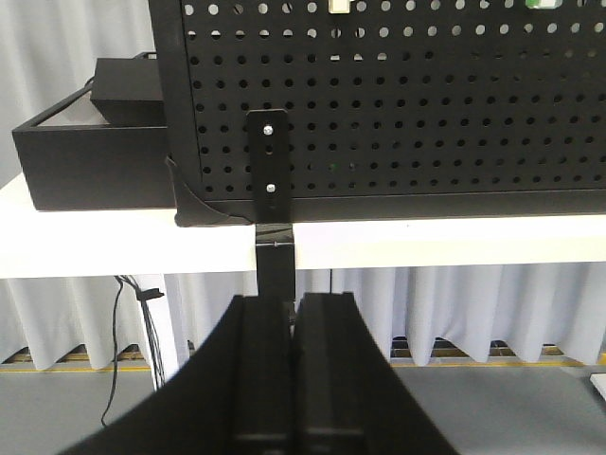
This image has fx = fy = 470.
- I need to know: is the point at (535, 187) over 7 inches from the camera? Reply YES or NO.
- YES.
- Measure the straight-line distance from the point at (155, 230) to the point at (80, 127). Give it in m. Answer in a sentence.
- The Euclidean distance from the point at (155, 230) to the point at (80, 127) measures 0.103 meters.
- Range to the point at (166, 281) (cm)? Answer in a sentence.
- The range from the camera to the point at (166, 281) is 69.1 centimeters.
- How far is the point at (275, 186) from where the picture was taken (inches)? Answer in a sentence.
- From the viewpoint of this photo, the point at (275, 186) is 14.0 inches away.
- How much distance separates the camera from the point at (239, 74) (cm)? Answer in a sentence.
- The estimated depth of the point at (239, 74) from the camera is 32.1 centimeters.
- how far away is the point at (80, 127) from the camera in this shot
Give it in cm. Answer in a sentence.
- The point at (80, 127) lies at roughly 37.7 centimeters from the camera.
